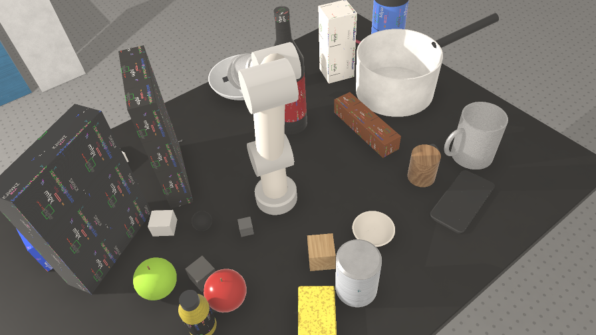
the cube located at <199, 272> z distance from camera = 0.831 m
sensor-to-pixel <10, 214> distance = 0.684 m
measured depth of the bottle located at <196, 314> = 0.732 m
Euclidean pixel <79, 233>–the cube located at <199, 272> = 0.212 m
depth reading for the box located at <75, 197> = 0.753 m
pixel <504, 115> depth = 0.947 m
